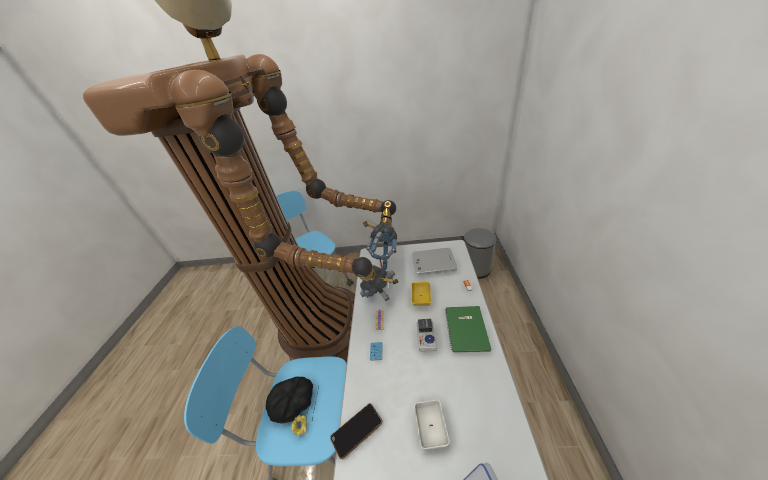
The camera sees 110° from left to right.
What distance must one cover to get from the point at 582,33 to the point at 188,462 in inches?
117.32

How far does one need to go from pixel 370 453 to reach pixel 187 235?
2.750 m

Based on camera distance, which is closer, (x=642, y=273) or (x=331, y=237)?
(x=642, y=273)

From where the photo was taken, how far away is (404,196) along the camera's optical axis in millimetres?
2400

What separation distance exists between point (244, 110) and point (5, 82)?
1.455m

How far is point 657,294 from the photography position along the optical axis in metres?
0.962

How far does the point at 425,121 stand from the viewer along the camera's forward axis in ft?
6.580

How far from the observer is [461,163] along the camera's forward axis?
2.205m

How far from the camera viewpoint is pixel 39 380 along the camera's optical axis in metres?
1.788

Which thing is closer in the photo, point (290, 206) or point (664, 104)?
point (664, 104)

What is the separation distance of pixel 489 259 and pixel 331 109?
1673mm

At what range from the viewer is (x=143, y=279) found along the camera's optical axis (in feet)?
8.351

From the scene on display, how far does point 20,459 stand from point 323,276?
2135mm

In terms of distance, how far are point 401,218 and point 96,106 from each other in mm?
2045

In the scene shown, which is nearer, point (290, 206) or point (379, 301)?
point (379, 301)

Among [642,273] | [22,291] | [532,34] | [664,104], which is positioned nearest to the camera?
[664,104]

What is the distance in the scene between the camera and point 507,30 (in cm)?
167.0

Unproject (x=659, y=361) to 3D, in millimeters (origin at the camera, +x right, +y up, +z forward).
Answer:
(993, -438, 978)

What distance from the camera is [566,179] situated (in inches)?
56.37

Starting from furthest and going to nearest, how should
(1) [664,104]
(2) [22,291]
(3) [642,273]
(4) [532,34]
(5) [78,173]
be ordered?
(5) [78,173]
(2) [22,291]
(4) [532,34]
(3) [642,273]
(1) [664,104]

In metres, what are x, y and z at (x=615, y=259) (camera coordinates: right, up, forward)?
(0.975, -0.082, 1.143)

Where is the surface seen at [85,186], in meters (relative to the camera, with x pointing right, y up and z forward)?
(-2.362, 0.423, 2.147)

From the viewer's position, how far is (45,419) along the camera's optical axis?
5.875ft
